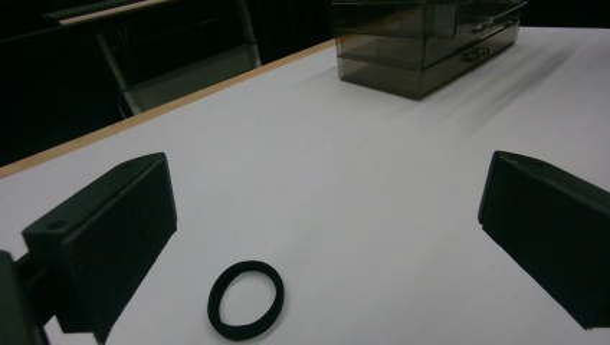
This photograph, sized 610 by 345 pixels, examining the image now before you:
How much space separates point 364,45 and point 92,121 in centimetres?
168.4

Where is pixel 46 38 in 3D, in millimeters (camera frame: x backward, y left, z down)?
(-994, 828, -432)

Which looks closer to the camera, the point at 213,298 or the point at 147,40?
the point at 213,298

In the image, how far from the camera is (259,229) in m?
0.234

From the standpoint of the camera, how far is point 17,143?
4.790 ft

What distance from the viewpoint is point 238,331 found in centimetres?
16.6

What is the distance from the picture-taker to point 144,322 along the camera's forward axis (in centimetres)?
18.5

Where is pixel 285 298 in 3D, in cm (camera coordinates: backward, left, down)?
(-18.4, 1.1, 7.4)

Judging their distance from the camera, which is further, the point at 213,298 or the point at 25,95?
the point at 25,95

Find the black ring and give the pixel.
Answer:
(245,299)

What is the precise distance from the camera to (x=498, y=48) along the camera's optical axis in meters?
0.432

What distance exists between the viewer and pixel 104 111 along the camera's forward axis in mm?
1601

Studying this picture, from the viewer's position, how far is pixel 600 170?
22.9 centimetres

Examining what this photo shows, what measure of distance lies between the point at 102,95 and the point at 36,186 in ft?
4.843

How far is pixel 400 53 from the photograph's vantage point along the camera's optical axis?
34.8 centimetres

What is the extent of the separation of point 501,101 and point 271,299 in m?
0.315

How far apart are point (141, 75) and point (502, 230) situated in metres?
1.847

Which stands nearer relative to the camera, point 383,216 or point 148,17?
point 383,216
